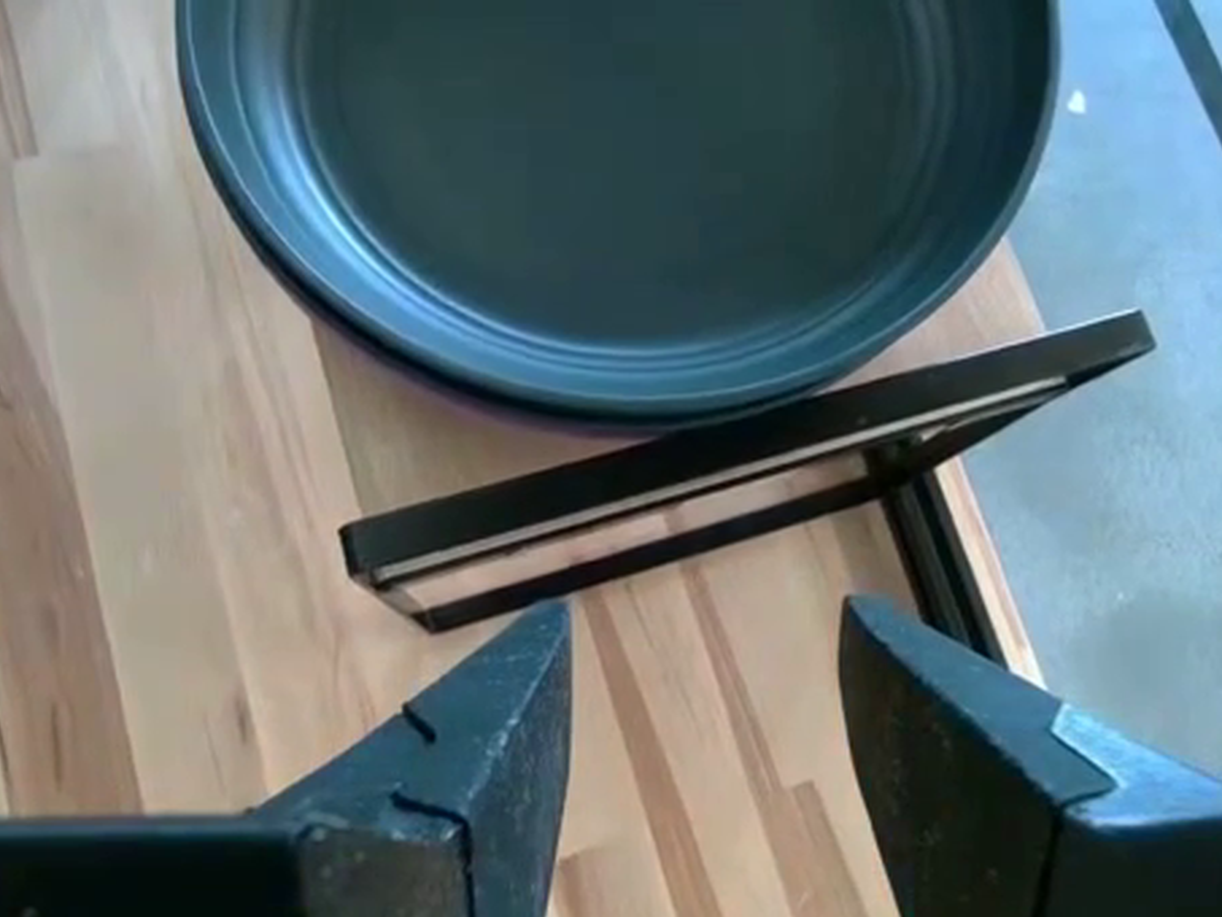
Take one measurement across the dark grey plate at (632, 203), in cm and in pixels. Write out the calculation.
Actual size: about 16.2 cm
Opposite edges: (238, 211), (1010, 211)
Size in the image = 1010 - 238 = 772 px
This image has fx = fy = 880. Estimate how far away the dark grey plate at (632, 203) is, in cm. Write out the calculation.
Depth = focal length * actual size / size in the image = 880 * 16.2 / 772 = 18.5 cm
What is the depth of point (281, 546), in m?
0.349
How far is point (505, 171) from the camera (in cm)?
20.3
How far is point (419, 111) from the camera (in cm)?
20.3
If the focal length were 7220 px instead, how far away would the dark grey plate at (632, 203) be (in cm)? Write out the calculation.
Depth = focal length * actual size / size in the image = 7220 * 16.2 / 772 = 151.5 cm
